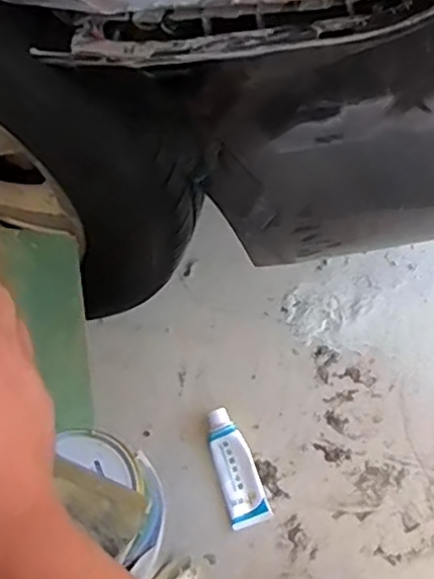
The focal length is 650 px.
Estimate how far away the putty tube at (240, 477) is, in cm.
86.4
